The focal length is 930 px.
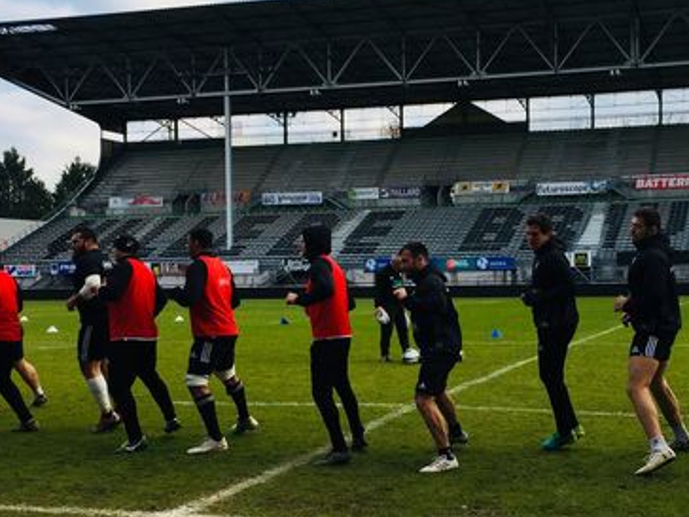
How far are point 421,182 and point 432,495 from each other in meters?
48.2

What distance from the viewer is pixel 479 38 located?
1720 inches

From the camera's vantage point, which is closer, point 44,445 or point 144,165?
point 44,445

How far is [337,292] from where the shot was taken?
292 inches

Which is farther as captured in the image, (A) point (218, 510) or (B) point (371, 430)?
(B) point (371, 430)

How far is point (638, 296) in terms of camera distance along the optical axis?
6901 mm

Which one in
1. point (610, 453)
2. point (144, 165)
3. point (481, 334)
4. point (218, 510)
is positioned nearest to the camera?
point (218, 510)

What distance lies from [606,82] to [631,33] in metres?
10.0

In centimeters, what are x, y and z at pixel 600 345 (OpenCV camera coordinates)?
(472, 160, 1667)

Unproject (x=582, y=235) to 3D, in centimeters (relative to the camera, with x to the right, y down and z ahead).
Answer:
(1179, -114, 4527)

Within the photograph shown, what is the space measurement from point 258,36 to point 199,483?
4177 cm

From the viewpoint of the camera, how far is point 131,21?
150ft

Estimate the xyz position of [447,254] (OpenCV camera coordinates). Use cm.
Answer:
(516, -19, 4608)

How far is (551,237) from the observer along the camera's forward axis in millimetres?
7981

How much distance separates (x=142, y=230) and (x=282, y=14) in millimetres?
17919

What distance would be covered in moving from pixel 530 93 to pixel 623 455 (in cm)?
4844

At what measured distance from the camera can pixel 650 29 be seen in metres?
42.6

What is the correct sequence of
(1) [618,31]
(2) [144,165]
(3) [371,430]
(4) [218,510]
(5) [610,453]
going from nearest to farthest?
(4) [218,510], (5) [610,453], (3) [371,430], (1) [618,31], (2) [144,165]

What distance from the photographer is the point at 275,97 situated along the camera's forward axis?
55.7 m

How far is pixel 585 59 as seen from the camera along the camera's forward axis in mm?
47612

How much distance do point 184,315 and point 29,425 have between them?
20.1m

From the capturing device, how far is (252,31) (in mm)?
45930

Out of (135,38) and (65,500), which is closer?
(65,500)
